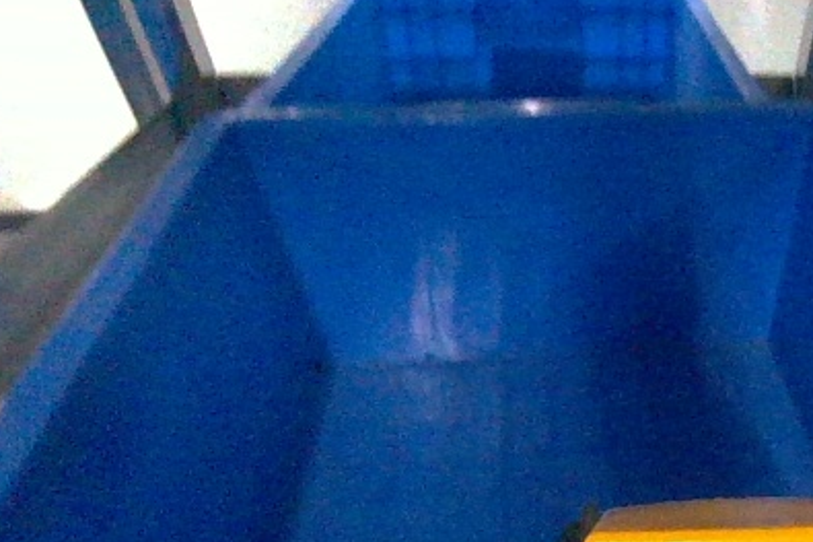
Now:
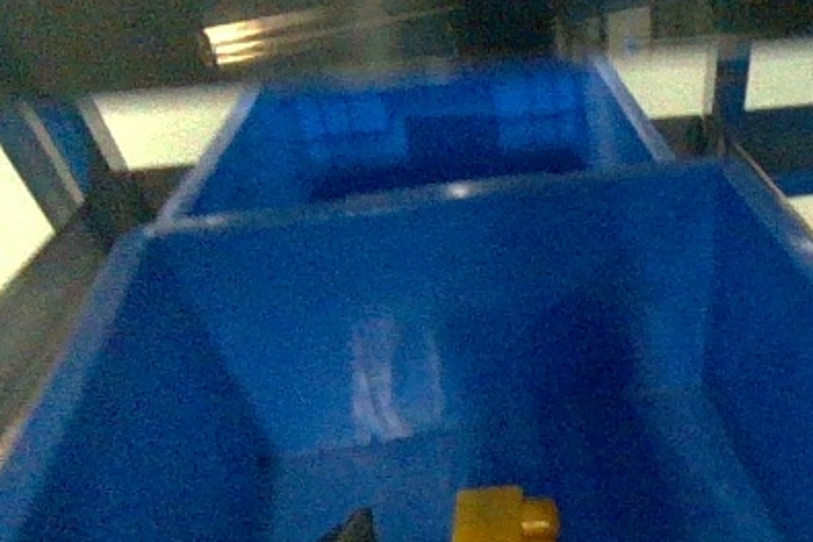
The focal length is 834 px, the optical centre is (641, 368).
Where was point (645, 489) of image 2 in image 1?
[699, 442]
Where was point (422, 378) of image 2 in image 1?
[484, 302]
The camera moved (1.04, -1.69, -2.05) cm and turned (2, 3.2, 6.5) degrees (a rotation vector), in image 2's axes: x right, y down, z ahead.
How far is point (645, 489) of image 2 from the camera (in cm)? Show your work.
Same point in image 1: (699, 442)
Lens distortion: small
Corrected for the turn = (699, 442) rotated by (-2, -3.2, -6.5) degrees = (662, 467)
Disparity in y = 467 - 489 = -22 px
Pixels from centre = 467 - 368 = 99 px
Depth = (focal length * move down - pixels from centre * move ahead) / disparity = (834 * (-1.69) - 99 * (-2.05)) / (-22) = (-1409.46 - (-202.95)) / (-22) = -1206.51 / (-22) = 54.8 cm
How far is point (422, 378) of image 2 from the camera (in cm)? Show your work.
Same point in image 1: (484, 302)
Lens distortion: small
Corrected for the turn = (484, 302) rotated by (-2, -3.2, -6.5) degrees = (431, 352)
Disparity in y = 352 - 378 = -26 px
Pixels from centre = 352 - 368 = -16 px
Depth = (focal length * move down - pixels from centre * move ahead) / disparity = (834 * (-1.69) - (-16) * (-2.05)) / (-26) = (-1409.46 - 32.8) / (-26) = -1442.26 / (-26) = 55.5 cm
